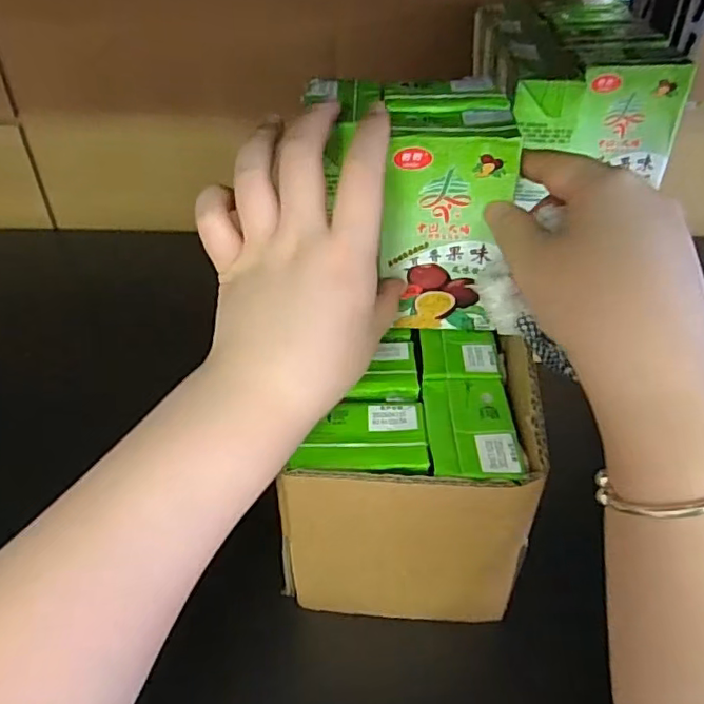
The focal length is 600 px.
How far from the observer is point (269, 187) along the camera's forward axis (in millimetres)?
256

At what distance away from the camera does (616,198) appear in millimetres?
224

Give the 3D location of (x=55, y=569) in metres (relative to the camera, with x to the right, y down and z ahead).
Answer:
(-0.097, 0.071, 0.197)

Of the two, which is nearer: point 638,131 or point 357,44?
point 638,131

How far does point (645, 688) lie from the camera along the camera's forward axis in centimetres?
21.4

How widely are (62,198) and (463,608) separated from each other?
1.953 ft

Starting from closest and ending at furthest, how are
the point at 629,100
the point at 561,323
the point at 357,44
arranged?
1. the point at 561,323
2. the point at 629,100
3. the point at 357,44

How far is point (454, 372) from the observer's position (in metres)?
0.308

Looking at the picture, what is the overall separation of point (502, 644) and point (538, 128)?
41.9cm

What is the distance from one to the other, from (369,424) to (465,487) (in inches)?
2.12

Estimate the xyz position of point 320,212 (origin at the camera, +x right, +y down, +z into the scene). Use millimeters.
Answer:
(-13, -59, 254)

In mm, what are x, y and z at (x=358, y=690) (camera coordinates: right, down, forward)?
(5, 261, 464)

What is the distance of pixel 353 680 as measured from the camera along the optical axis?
46.3cm

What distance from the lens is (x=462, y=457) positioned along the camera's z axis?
0.868 ft

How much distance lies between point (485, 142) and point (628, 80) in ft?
0.489

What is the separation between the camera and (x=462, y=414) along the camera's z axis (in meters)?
0.285

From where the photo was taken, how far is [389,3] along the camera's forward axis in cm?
54.0

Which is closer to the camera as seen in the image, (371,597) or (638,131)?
(371,597)

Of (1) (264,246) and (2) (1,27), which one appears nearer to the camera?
(1) (264,246)

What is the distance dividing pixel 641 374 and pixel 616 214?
59 mm

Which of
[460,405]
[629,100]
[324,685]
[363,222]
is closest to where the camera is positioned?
[363,222]

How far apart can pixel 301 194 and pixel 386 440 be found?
11.4cm

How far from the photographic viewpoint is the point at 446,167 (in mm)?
282
